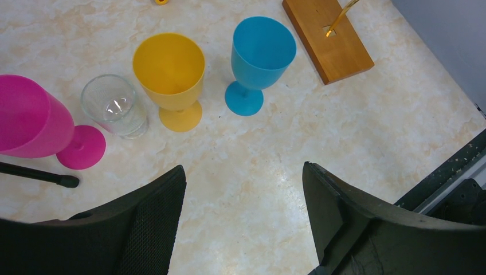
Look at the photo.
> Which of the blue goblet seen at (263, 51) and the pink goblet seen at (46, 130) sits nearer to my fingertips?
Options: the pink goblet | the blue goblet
the pink goblet
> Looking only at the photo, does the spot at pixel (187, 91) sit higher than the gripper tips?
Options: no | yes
yes
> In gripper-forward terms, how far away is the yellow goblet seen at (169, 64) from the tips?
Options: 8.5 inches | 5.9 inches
8.5 inches
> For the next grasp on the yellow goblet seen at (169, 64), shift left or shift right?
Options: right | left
left
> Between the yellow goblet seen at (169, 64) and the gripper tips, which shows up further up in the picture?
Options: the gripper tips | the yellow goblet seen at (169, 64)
the yellow goblet seen at (169, 64)
